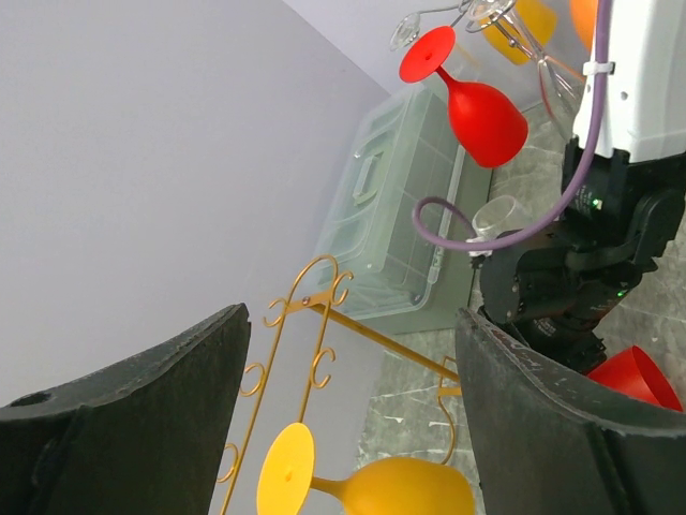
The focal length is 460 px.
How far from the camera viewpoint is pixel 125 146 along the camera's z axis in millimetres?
704

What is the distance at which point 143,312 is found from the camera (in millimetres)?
674

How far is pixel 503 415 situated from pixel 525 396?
15 mm

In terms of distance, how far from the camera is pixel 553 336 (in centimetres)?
40.2

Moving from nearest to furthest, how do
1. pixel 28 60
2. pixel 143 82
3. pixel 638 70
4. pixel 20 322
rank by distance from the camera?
pixel 638 70 < pixel 20 322 < pixel 28 60 < pixel 143 82

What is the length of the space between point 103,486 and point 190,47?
0.84m

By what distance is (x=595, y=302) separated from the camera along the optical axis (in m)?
0.36

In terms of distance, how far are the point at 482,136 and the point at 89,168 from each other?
0.54 m

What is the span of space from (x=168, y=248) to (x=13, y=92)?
284mm

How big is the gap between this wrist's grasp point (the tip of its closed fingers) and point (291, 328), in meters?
0.65

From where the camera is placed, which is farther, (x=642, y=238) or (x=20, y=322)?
(x=20, y=322)

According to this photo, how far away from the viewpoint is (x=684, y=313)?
1.586ft

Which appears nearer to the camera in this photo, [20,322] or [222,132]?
[20,322]

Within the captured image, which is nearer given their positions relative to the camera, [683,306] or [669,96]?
[669,96]

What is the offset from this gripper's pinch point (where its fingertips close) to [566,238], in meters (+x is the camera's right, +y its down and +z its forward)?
(0.166, -0.033, 0.189)

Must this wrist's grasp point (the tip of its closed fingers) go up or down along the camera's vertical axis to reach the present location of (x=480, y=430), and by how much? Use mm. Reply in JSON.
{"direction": "down", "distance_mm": 25}

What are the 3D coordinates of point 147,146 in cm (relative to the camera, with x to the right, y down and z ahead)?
(-29.6, -16.9, 72.0)

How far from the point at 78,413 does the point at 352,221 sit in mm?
707

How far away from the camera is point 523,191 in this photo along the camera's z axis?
0.78 metres

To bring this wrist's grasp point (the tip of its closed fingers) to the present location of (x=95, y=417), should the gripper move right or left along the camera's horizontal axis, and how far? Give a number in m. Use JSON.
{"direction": "left", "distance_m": 0.038}

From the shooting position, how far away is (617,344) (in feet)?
1.73

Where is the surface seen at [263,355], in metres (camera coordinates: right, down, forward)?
(-0.127, 0.158, 0.754)

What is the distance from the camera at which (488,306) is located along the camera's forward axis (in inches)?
14.53

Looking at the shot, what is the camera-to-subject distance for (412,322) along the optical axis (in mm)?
765

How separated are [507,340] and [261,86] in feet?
2.72

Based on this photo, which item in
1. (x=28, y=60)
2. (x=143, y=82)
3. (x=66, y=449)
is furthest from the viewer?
(x=143, y=82)

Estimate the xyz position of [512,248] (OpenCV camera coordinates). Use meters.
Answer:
(0.127, -0.007, 0.338)
